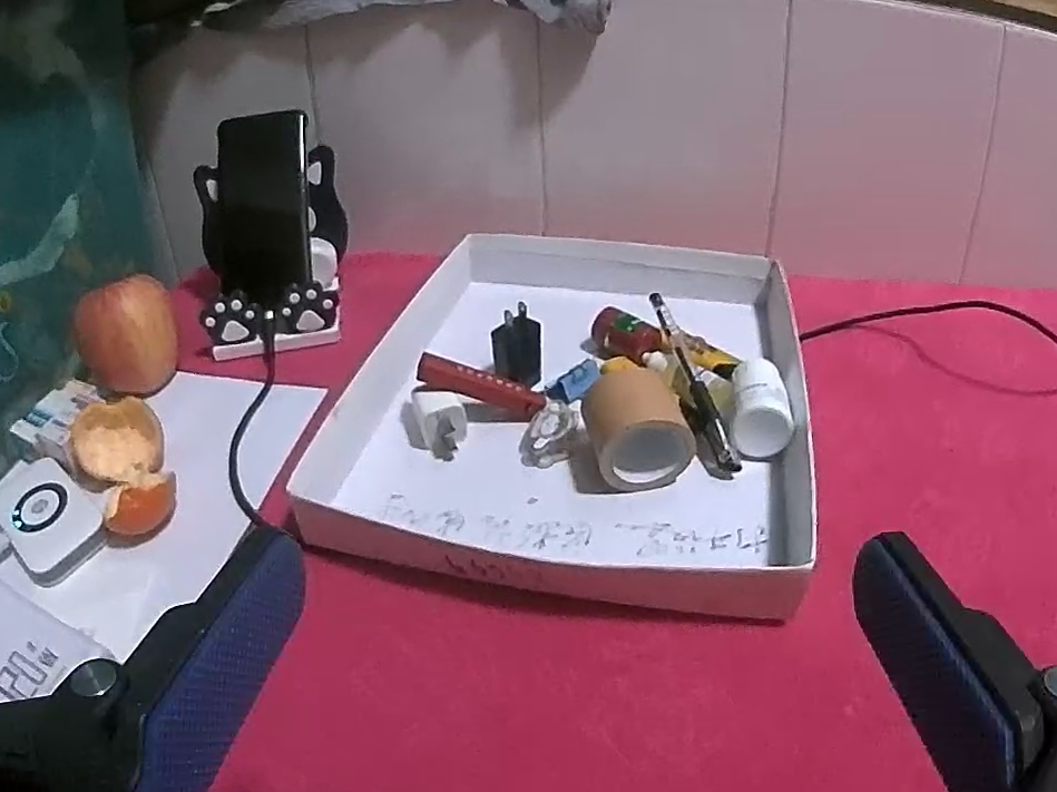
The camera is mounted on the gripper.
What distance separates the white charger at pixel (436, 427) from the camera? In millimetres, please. 384 millimetres
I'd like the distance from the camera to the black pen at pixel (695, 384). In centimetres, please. 40.8 centimetres
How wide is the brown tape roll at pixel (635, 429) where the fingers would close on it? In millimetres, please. 50 millimetres
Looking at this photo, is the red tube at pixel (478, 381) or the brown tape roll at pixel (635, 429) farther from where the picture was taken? the red tube
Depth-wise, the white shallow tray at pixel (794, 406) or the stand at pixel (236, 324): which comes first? the white shallow tray
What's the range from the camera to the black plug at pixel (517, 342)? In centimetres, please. 41.9 centimetres
